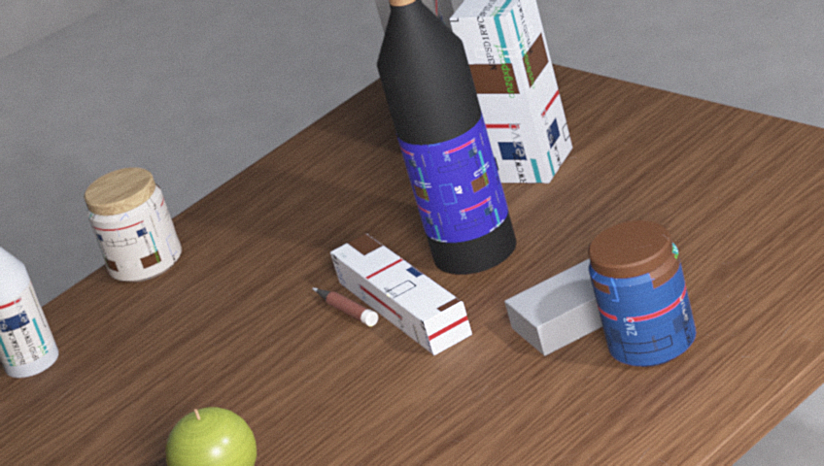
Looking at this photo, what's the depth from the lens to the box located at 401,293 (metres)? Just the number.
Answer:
2.29
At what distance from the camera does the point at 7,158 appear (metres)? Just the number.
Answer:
4.28
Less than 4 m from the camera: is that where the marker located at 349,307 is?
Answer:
Yes.
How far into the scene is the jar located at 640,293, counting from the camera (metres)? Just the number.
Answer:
2.10
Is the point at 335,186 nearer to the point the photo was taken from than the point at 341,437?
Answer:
No.
